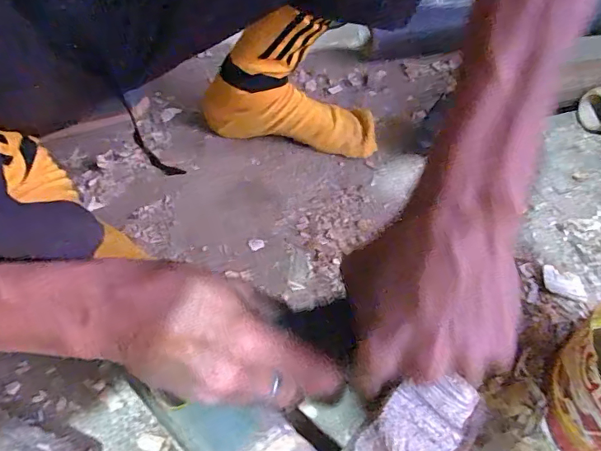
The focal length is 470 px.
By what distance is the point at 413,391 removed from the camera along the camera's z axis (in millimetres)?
340

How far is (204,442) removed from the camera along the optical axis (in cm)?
30.0

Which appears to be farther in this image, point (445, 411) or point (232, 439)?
point (445, 411)

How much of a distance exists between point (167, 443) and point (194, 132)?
1.195ft

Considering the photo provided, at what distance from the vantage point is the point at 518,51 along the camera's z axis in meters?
0.190

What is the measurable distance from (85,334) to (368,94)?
521 millimetres

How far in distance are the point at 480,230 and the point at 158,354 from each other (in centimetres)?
17.1

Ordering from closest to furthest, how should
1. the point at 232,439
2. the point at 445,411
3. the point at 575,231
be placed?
the point at 232,439, the point at 445,411, the point at 575,231

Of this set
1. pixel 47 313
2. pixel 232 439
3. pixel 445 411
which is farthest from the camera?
pixel 445 411

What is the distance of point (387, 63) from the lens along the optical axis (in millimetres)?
697

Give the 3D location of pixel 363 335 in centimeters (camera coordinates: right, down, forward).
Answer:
(3.0, 5.2, 21.9)

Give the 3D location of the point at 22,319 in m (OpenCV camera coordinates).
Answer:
(-0.132, 0.045, 0.240)

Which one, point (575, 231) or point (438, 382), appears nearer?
point (438, 382)

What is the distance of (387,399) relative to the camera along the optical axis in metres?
0.343

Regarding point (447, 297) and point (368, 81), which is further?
point (368, 81)

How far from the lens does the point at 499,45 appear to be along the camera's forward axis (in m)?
0.190

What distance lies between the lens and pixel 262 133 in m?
0.580

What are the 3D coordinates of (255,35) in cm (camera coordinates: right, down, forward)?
(-4.6, -20.1, 49.3)

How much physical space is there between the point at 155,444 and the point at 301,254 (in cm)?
20.9

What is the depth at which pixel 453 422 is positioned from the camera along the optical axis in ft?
1.064

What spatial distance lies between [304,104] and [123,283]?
37.0 centimetres

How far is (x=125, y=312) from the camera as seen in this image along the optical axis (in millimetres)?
248

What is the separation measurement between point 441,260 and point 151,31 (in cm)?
32.1
